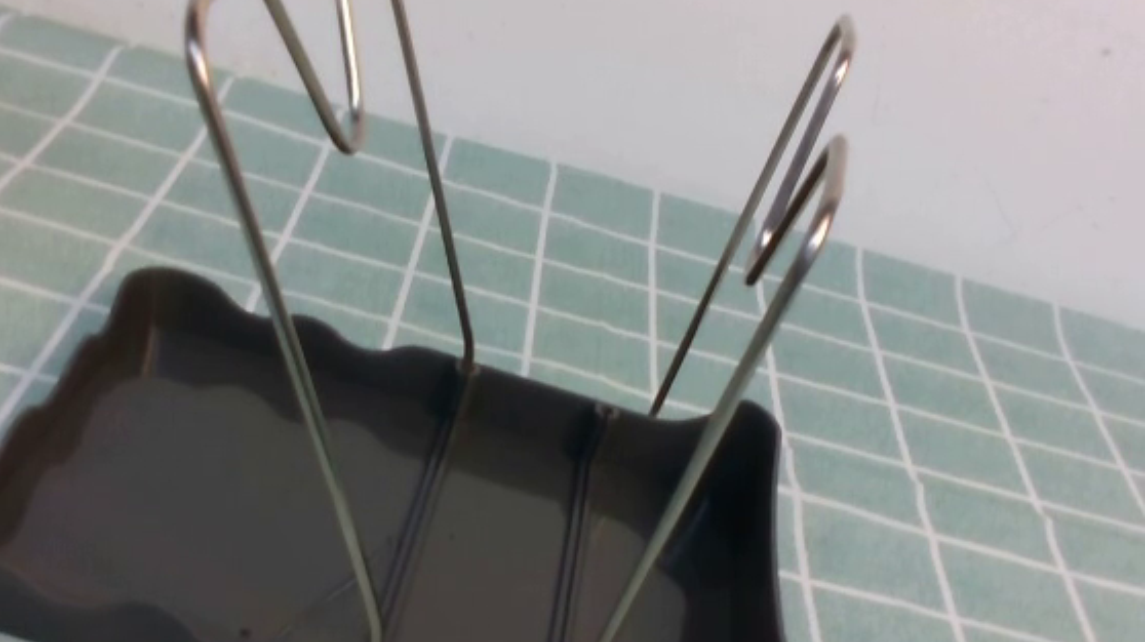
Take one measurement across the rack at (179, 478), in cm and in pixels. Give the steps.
Physical size ≈ 24.5 cm
Opposite edges: (69, 365), (776, 427)
Apparent size = √((776 − 69)² + (427 − 365)²) = 710 px
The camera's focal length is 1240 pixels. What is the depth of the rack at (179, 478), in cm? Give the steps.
Depth = focal length × physical size ÷ apparent size = 1240 × 24.5 ÷ 710 = 42.8 cm
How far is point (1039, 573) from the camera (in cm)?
49.7
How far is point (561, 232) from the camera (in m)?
0.609
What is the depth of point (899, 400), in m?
0.575
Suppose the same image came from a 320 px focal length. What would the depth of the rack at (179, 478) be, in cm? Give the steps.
Depth = focal length × physical size ÷ apparent size = 320 × 24.5 ÷ 710 = 11.0 cm
